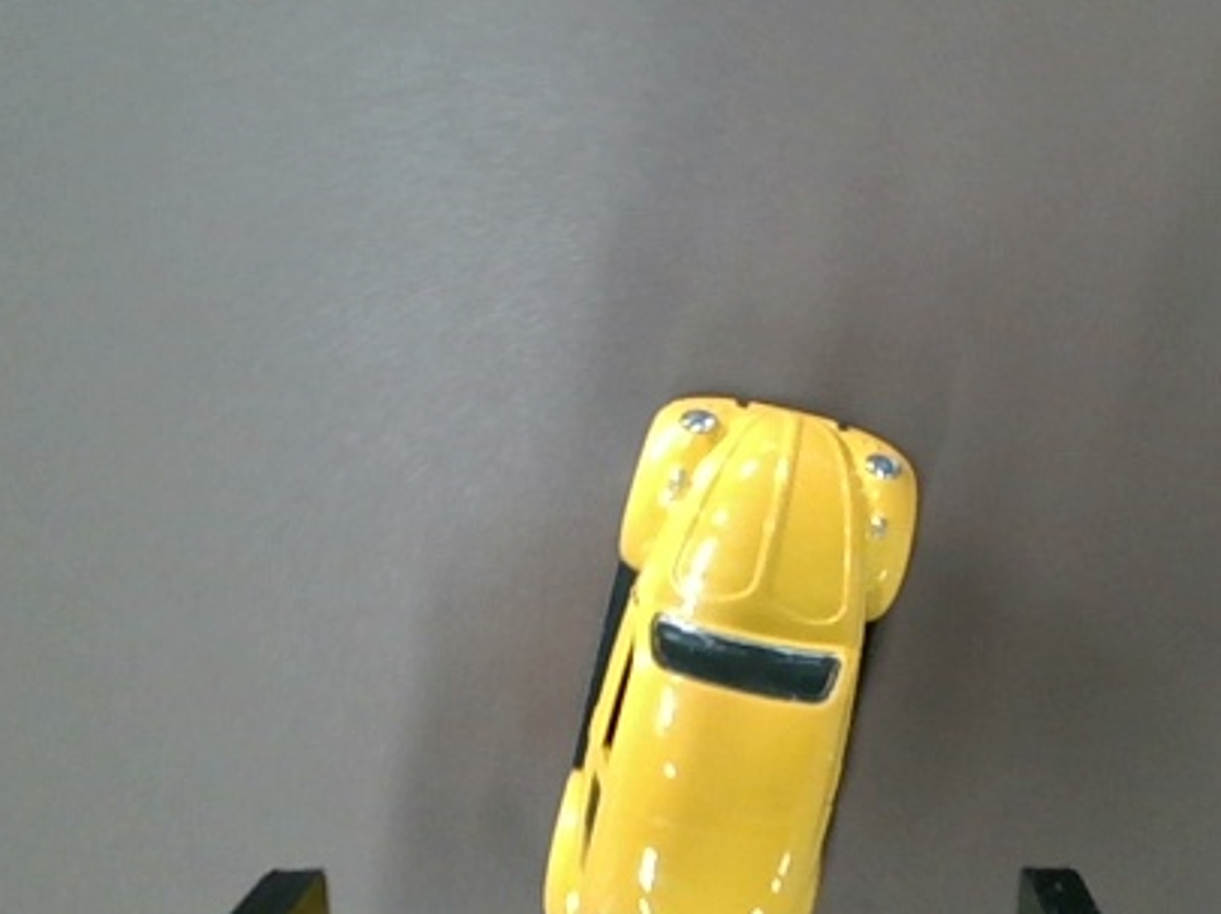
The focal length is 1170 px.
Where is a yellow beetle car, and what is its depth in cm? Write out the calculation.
Position in the image: (773, 517)
Edge pixels: (594, 681), (841, 748)
Size in pixels = sqrt((841 - 594)**2 + (748 - 681)**2) = 256 px
Physical size ~ 4.1 cm
Distance from the camera = focal length * physical size / size in pixels = 1170 * 4.1 / 256 = 18.7 cm
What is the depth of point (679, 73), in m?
0.202
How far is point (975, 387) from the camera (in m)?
0.210
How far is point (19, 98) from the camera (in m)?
0.198
